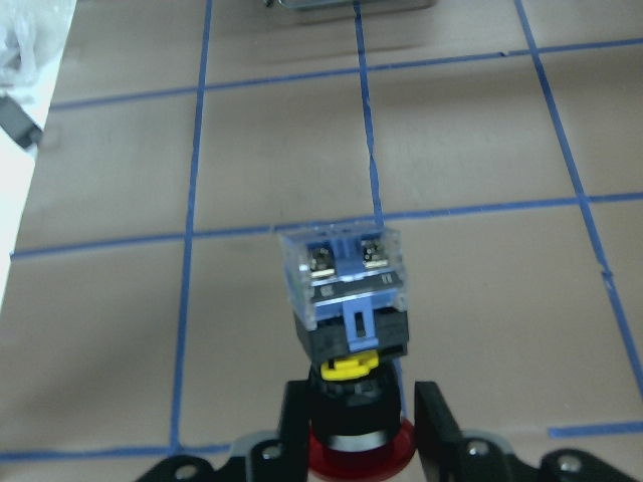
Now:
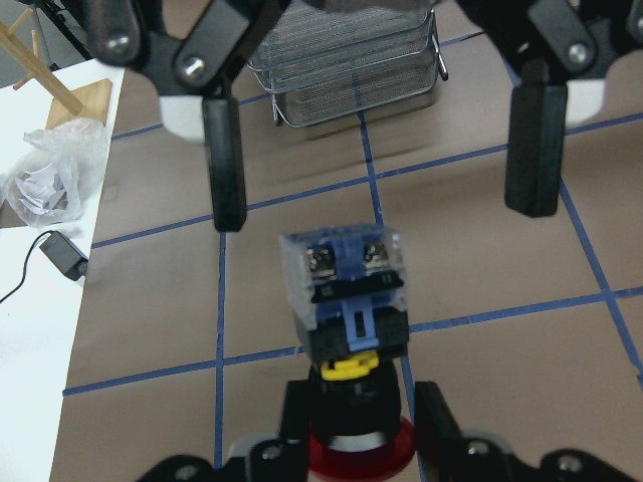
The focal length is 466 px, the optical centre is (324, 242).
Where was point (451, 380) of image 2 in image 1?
[426, 265]
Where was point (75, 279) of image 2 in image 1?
[26, 147]
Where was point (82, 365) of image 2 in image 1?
[34, 228]
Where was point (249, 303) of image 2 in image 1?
[224, 180]
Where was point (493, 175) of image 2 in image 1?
[485, 80]
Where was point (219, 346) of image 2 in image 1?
[189, 220]
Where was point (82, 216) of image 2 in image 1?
[37, 81]
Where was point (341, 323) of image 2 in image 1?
moved
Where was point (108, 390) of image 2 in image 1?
[62, 254]
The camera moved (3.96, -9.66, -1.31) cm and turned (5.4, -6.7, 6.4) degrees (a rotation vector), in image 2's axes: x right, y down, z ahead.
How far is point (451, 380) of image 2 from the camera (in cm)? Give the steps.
Same point in image 1: (426, 265)
Lens distortion: small
Without the rotation = (426, 265) rotated by (-5.4, 6.7, -6.4) degrees = (490, 296)
Shift in y = 296 - 380 = -84 px
Pixels from centre = 296 - 242 = 54 px
Depth = (focal length * move down - pixels from centre * move ahead) / shift = (466 * (-9.66) - 54 * (-1.31)) / (-84) = (-4501.56 - (-70.74)) / (-84) = -4430.82 / (-84) = 52.7 cm
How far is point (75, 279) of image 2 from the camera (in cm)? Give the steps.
Same point in image 1: (26, 147)
Lens distortion: small
Without the rotation = (26, 147) rotated by (-5.4, 6.7, -6.4) degrees = (95, 225)
Shift in y = 225 - 279 = -54 px
Pixels from centre = 225 - 242 = -17 px
Depth = (focal length * move down - pixels from centre * move ahead) / shift = (466 * (-9.66) - (-17) * (-1.31)) / (-54) = (-4501.56 - 22.27) / (-54) = -4523.83 / (-54) = 83.8 cm
